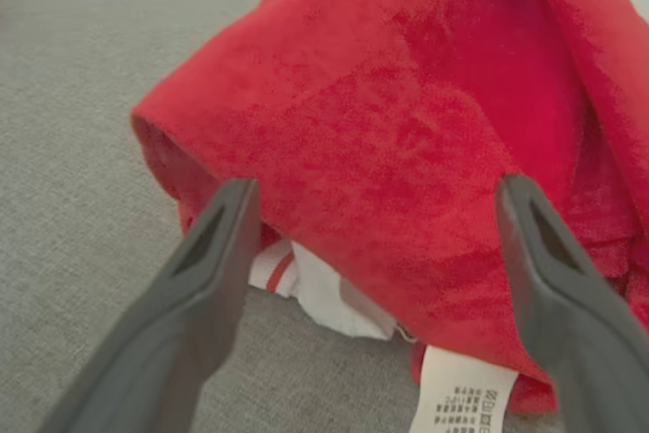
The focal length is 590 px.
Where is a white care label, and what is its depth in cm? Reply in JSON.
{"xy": [457, 410], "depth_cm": 15.7}
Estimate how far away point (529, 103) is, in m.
0.171
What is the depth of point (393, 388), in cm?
17.7
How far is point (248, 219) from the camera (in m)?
0.103
